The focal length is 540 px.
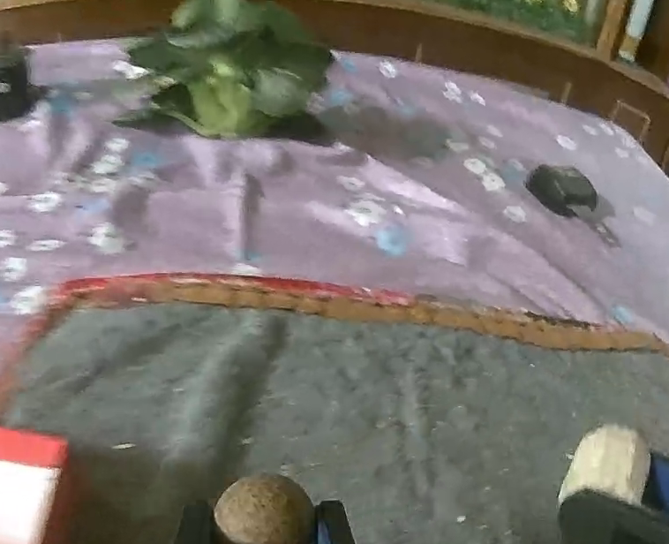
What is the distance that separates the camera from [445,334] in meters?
0.277

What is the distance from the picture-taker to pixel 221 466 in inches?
7.85

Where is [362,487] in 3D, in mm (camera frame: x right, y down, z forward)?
(12, 85, 205)

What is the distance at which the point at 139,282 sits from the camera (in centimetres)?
26.7

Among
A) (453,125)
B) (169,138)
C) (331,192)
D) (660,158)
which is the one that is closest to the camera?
(331,192)

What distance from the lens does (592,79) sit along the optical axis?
1319mm

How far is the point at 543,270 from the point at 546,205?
0.414 feet

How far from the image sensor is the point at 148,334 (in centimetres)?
24.3

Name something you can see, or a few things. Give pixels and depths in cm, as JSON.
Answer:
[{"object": "mat", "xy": [443, 415], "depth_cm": 24.0}]

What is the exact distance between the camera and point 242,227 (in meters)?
0.331

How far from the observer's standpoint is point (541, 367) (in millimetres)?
274

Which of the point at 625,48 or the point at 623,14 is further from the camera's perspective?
the point at 625,48

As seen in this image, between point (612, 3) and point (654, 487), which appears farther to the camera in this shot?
point (612, 3)

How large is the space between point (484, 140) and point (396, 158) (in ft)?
0.422

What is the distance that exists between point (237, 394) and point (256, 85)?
24.7 centimetres

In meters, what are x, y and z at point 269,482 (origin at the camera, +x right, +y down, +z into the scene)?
(-0.013, 0.044, 0.107)

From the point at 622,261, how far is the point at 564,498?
306mm

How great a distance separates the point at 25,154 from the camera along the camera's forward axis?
15.22 inches
